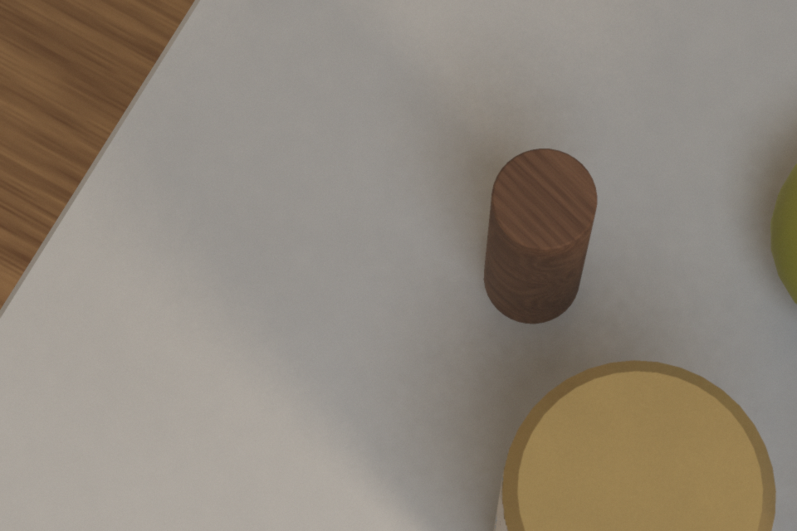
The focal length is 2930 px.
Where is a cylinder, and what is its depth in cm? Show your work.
Location: (538, 235)
Edges: (488, 226), (587, 246)
Size in pixels = sqrt((587 - 488)**2 + (246 - 226)**2) = 101 px
Actual size ~ 2.9 cm
Depth = focal length * actual size / size in pixels = 2930 * 2.9 / 101 = 84.1 cm
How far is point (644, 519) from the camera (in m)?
0.786
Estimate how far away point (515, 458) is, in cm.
79.2
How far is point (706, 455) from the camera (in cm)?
79.1
